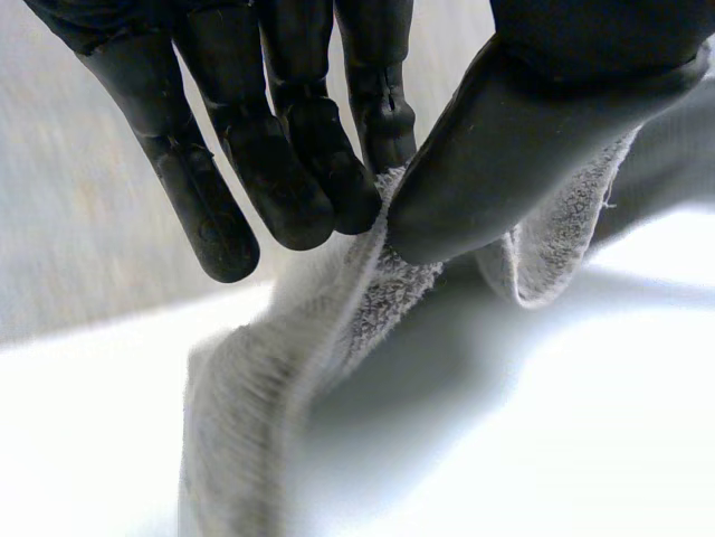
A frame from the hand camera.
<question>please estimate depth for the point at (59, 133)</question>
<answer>46.3 centimeters.</answer>
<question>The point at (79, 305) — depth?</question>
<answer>51.0 centimeters.</answer>
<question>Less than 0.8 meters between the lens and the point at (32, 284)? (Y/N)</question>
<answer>Y.</answer>
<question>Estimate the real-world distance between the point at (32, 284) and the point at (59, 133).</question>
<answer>16.9 centimeters.</answer>
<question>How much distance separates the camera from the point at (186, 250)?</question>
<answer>54.4 centimeters.</answer>
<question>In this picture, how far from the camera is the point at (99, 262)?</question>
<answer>50.8 centimeters.</answer>
